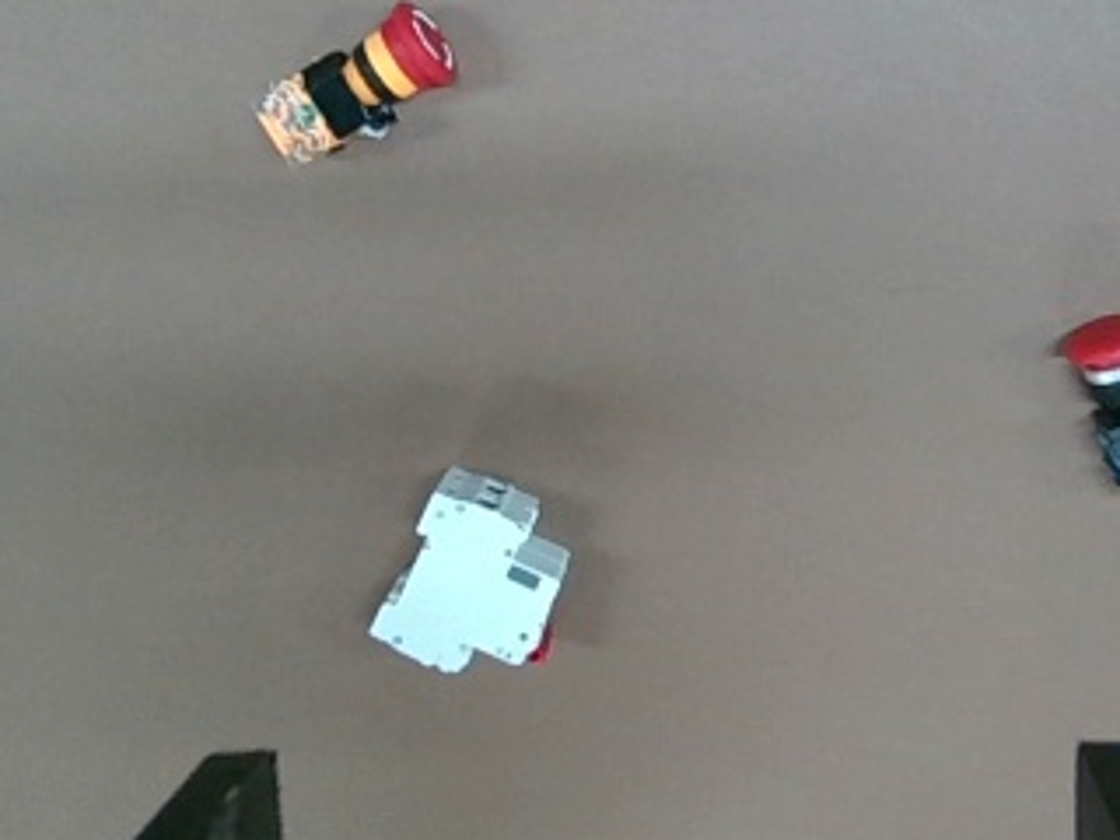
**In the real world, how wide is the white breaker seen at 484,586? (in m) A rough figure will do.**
0.06 m.

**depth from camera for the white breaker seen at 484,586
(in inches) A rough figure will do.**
23 in.

